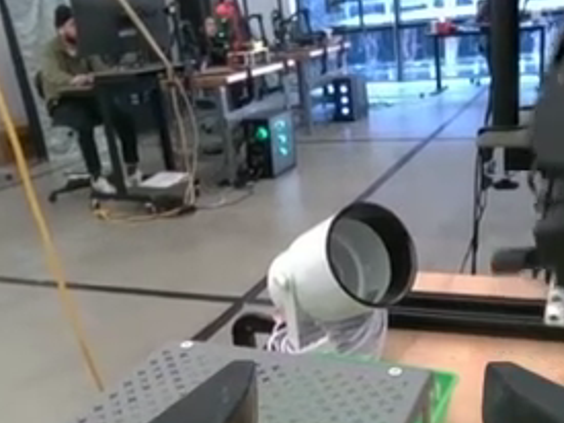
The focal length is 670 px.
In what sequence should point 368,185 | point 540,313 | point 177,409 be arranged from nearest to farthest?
point 177,409, point 540,313, point 368,185

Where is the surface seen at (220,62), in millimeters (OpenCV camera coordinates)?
(-470, -1142, 5295)

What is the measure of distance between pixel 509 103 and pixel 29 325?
2538mm

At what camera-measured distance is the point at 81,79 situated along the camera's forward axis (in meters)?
4.507

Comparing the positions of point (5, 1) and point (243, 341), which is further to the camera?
point (5, 1)

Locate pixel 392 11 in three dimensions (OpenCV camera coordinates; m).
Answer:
(0.888, -1.581, 5.392)

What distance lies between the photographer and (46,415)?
2.290 meters

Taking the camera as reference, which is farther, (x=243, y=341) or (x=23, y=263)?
(x=23, y=263)

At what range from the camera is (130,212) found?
4.735m

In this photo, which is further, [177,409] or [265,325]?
[265,325]

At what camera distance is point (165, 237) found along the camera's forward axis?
159.70 inches

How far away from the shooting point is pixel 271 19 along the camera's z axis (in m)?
5.632

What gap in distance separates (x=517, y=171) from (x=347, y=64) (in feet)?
15.109

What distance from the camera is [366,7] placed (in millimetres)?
5443

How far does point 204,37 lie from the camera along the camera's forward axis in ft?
17.126

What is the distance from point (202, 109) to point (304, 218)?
1.504 m

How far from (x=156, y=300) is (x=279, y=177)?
218.6cm

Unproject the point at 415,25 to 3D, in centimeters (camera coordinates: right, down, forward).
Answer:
(106.4, -146.3, 535.9)

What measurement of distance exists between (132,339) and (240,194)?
7.132 feet

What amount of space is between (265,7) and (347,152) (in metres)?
1.412

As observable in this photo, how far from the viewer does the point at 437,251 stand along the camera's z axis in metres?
3.274

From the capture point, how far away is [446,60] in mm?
5349

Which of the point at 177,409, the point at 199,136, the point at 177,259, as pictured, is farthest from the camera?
the point at 199,136
